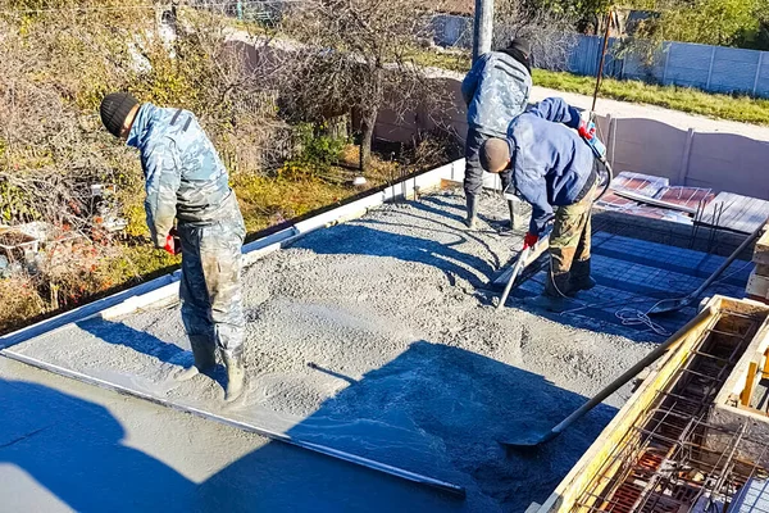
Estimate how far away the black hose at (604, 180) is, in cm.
482.8
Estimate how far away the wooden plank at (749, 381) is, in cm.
289.2
